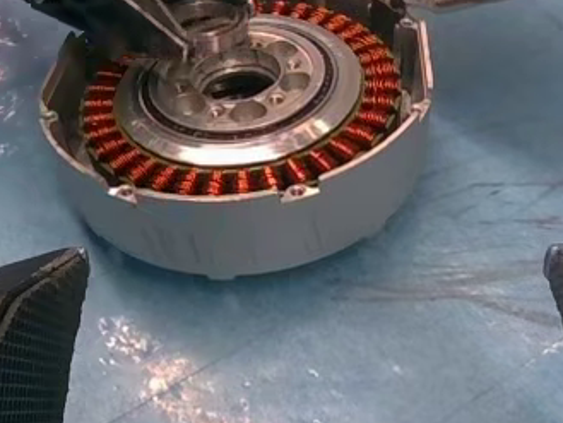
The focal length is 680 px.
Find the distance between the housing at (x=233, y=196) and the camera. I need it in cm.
approx. 13.1 centimeters

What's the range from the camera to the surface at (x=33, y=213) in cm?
approx. 18.2 centimeters

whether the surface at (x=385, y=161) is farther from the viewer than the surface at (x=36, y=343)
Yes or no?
yes

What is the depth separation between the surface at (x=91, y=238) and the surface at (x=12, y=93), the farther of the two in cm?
approx. 4.2 centimeters

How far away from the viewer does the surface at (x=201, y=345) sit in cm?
approx. 15.2 centimeters

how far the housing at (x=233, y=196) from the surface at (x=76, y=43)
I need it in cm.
approx. 7.4 centimeters

